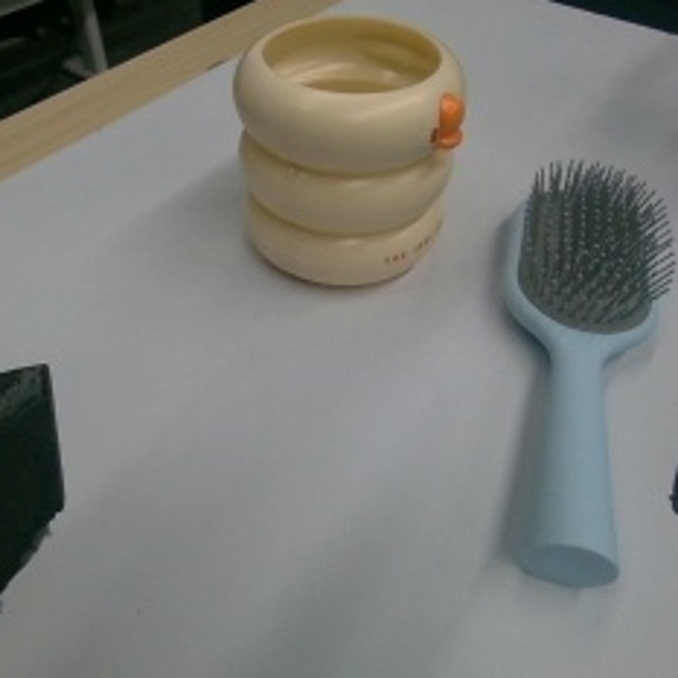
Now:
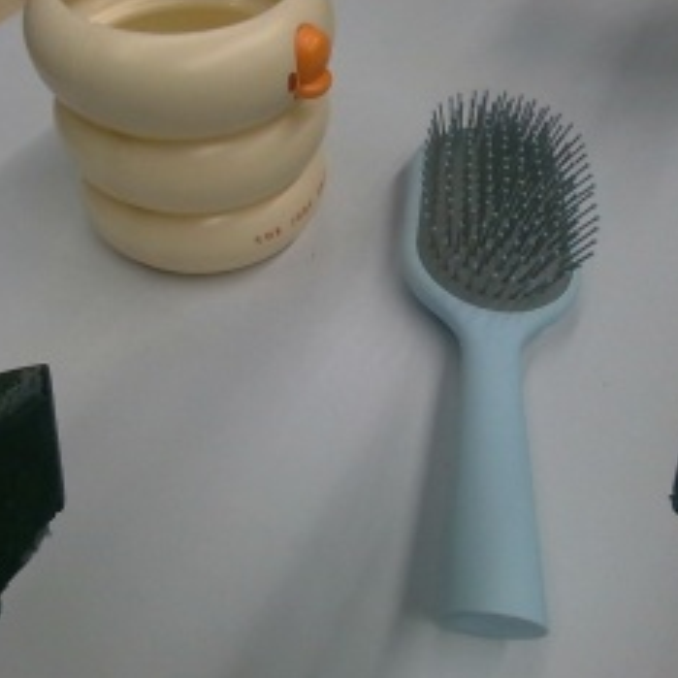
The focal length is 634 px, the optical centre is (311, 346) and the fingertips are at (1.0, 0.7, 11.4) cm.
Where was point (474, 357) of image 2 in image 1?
[562, 366]
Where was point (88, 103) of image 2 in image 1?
[272, 137]
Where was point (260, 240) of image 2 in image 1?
[388, 260]
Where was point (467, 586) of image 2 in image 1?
[549, 523]
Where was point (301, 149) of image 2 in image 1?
[429, 191]
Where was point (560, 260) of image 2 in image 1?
[640, 294]
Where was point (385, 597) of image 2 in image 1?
[475, 552]
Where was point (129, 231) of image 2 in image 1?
[285, 245]
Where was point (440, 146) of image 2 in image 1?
[541, 199]
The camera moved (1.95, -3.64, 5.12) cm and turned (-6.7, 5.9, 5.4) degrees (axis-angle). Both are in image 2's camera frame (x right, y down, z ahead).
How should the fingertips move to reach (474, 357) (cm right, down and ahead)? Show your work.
Same point in image 1: (562, 366)
Lens distortion: small
Corrected for the turn = (562, 366) rotated by (6.7, -5.9, -5.4) degrees = (488, 272)
Disparity in y = 272 - 357 = -85 px
Pixels from centre = 272 - 346 = -74 px
Depth = (focal length * move down - pixels from centre * move ahead) / disparity = (634 * (-3.64) - (-74) * 5.12) / (-85) = (-2307.76 - (-378.88)) / (-85) = -1928.88 / (-85) = 22.7 cm
Right of the camera = (x - centre x) * depth / focal length = (474 - 311) * 22.7 / 634 = 5.8 cm
Down from the camera = (y - centre y) * depth / focal length = (357 - 346) * 22.7 / 634 = 0.4 cm
Offset = (right, down, depth) - fingertips = (5.8, 0.4, 22.7) - (1.0, 0.7, 11.4) = (4.8, -0.3, 11.3) cm
If I closed now, would that point be between the fingertips? no
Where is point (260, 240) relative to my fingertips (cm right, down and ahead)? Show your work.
Same point in image 1: (388, 260)
Lens distortion: small
Corrected for the turn = (388, 260) rotated by (6.7, -5.9, -5.4) degrees = (311, 180)
Disparity in y = 180 - 240 = -60 px
Pixels from centre = 180 - 346 = -166 px
Depth = (focal length * move down - pixels from centre * move ahead) / disparity = (634 * (-3.64) - (-166) * 5.12) / (-60) = (-2307.76 - (-849.92)) / (-60) = -1457.84 / (-60) = 24.3 cm
Right of the camera = (x - centre x) * depth / focal length = (260 - 311) * 24.3 / 634 = -2.0 cm
Down from the camera = (y - centre y) * depth / focal length = (240 - 346) * 24.3 / 634 = -4.1 cm
Offset = (right, down, depth) - fingertips = (-2.0, -4.1, 24.3) - (1.0, 0.7, 11.4) = (-3.0, -4.8, 12.9) cm
If I closed now, would that point be between the fingertips? no
